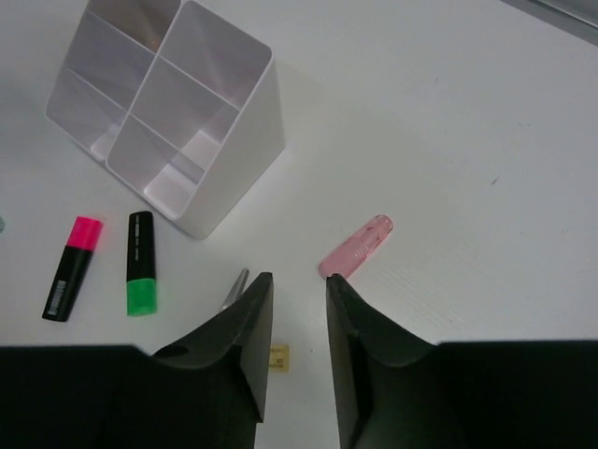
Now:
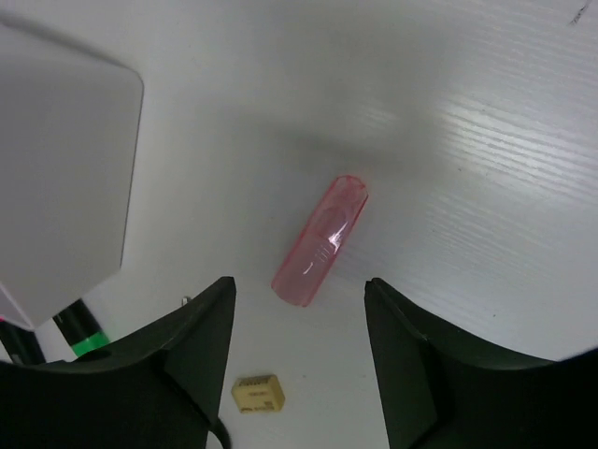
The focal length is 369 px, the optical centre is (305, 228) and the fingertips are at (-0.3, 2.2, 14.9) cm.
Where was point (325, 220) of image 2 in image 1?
[365, 233]
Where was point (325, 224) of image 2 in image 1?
[365, 235]
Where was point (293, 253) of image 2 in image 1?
[341, 248]
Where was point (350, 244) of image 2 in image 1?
[376, 255]
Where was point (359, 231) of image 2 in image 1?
[382, 249]
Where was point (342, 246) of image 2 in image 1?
[371, 253]
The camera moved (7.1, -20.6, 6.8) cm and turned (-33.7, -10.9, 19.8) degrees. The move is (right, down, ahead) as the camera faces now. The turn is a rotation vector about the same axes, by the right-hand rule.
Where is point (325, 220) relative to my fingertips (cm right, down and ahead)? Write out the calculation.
In image 1: (365, 233)
Lens distortion: small
With the camera's turn undone = (365, 233) rotated by (33.7, 10.9, -19.8) degrees = (415, -58)
Parallax in y = -58 - 220 = -278 px
Pixels from centre = -58 - 228 = -286 px
Depth = (focal length * move down - pixels from centre * move ahead) / parallax = (369 * (-20.6) - (-286) * 6.8) / (-278) = (-7601.4 - (-1944.8)) / (-278) = -5656.6 / (-278) = 20.3 cm
Right of the camera = (x - centre x) * depth / focal length = (325 - 305) * 20.3 / 369 = 1.1 cm
Down from the camera = (y - centre y) * depth / focal length = (220 - 228) * 20.3 / 369 = -0.4 cm
Offset = (right, down, depth) - fingertips = (1.1, -0.4, 20.3) - (-0.3, 2.2, 14.9) = (1.4, -2.6, 5.4) cm
Would closing now pinch that exact spot? no
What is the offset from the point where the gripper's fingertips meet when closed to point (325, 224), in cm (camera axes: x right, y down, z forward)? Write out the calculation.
In image 1: (365, 235)
Lens distortion: small
With the camera's turn undone = (365, 235) rotated by (33.7, 10.9, -19.8) degrees = (416, -55)
Parallax in y = -55 - 224 = -279 px
Pixels from centre = -55 - 228 = -283 px
Depth = (focal length * move down - pixels from centre * move ahead) / parallax = (369 * (-20.6) - (-283) * 6.8) / (-279) = (-7601.4 - (-1924.4)) / (-279) = -5677 / (-279) = 20.3 cm
Right of the camera = (x - centre x) * depth / focal length = (325 - 305) * 20.3 / 369 = 1.1 cm
Down from the camera = (y - centre y) * depth / focal length = (224 - 228) * 20.3 / 369 = -0.2 cm
Offset = (right, down, depth) - fingertips = (1.1, -0.2, 20.3) - (-0.3, 2.2, 14.9) = (1.4, -2.4, 5.4) cm
Would closing now pinch that exact spot? no
